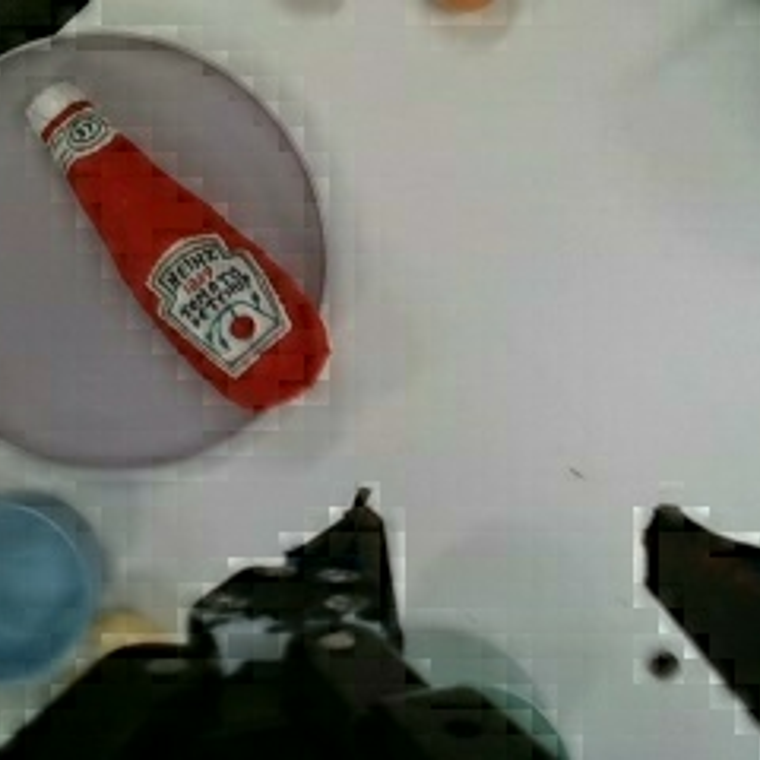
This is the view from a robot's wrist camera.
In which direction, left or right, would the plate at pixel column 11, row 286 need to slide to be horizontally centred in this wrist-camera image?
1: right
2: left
1: right
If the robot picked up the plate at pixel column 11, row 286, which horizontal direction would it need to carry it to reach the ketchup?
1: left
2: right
2: right
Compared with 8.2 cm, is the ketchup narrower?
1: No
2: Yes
2: Yes
